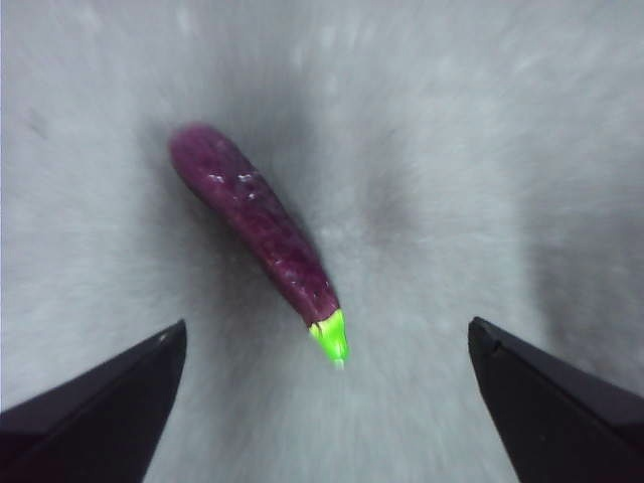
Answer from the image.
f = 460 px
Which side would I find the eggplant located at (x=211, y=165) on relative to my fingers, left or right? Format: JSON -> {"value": "left"}
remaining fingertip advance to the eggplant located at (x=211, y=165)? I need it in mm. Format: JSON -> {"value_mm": 167}
